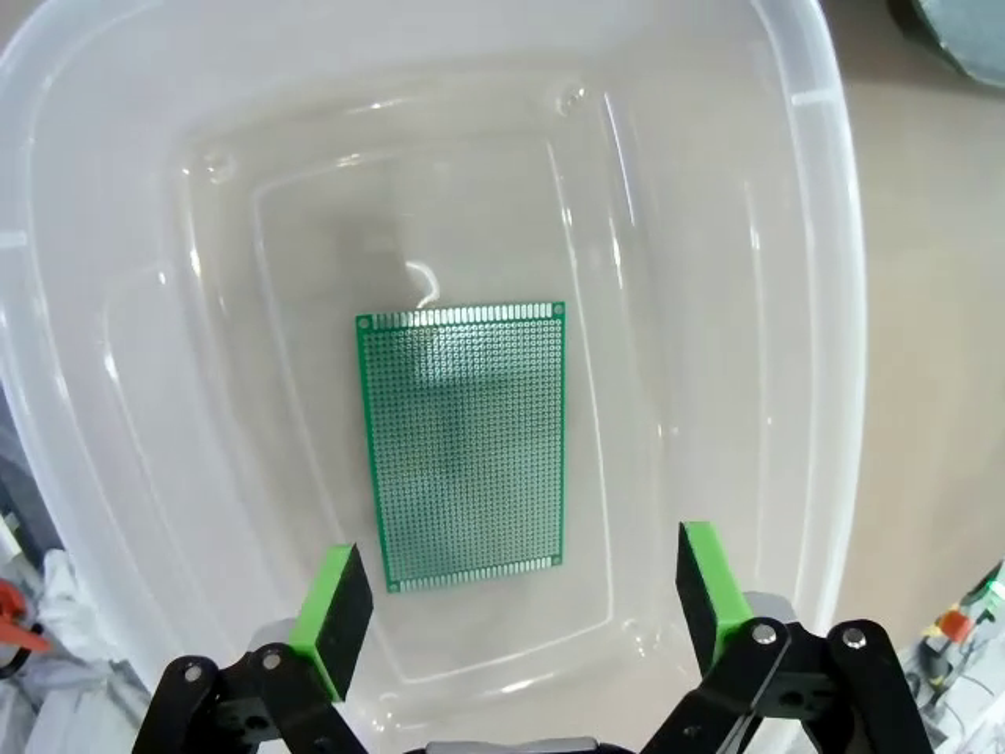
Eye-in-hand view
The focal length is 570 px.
Pushing it toward the image centre, which direction does the box near <817, 316> go: left or right?
Answer:
Left.
Is the box near <817, 316> most distant from the right or left edge of the photo?
Answer:
Left.
